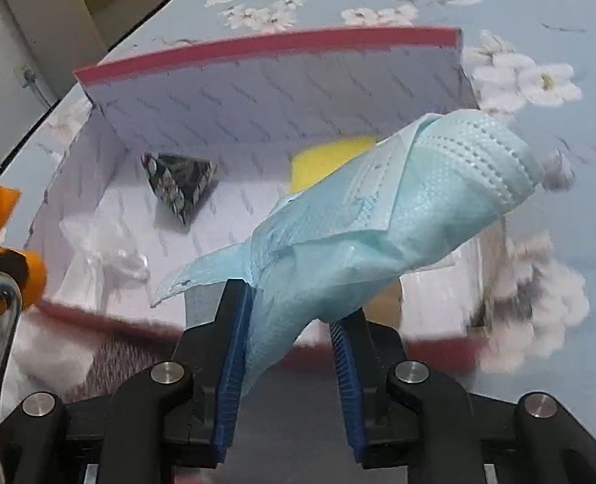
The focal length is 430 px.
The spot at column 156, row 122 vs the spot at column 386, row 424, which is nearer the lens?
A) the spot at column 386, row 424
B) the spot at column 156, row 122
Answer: A)
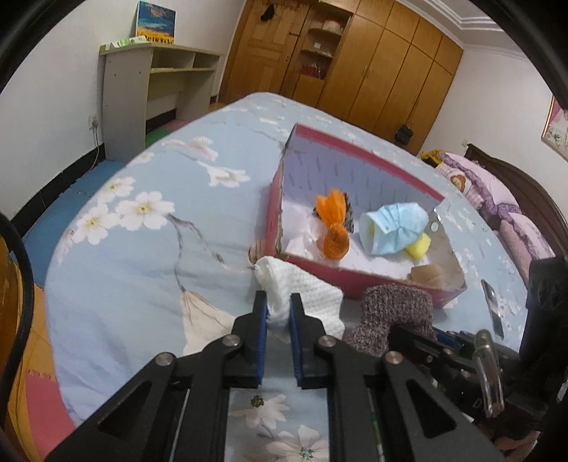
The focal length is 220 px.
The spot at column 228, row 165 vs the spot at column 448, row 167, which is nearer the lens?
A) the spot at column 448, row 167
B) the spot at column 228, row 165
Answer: B)
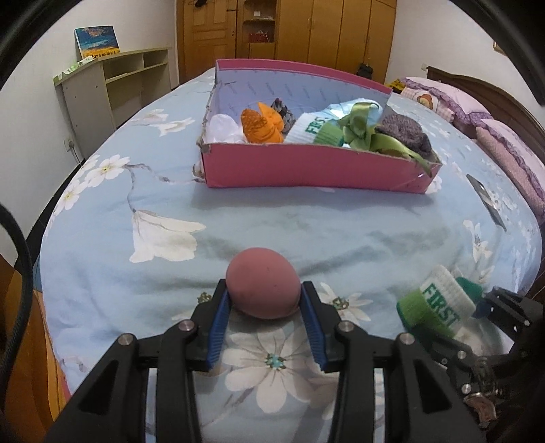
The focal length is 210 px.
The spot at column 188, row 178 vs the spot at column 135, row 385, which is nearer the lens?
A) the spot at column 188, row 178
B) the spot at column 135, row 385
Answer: B)
